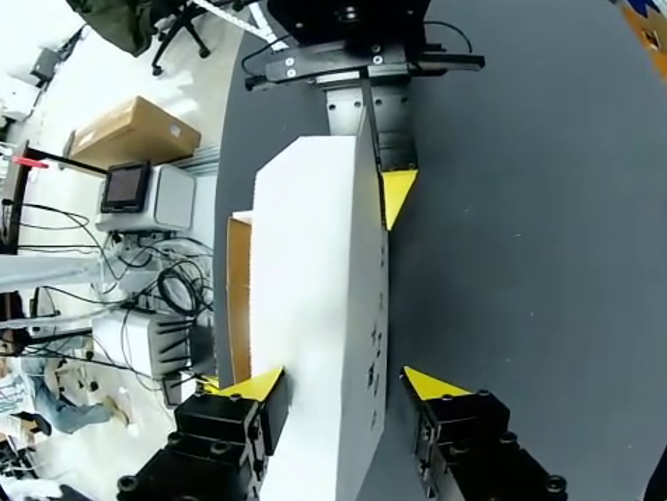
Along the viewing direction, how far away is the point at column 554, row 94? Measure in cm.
The point at column 554, row 94 sits about 23.9 cm away.
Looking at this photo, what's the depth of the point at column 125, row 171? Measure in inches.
Looks like 35.2 in.
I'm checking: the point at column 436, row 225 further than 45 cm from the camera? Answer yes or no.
no
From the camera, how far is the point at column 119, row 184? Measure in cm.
89.7 cm from the camera.
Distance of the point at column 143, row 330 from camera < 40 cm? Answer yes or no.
no
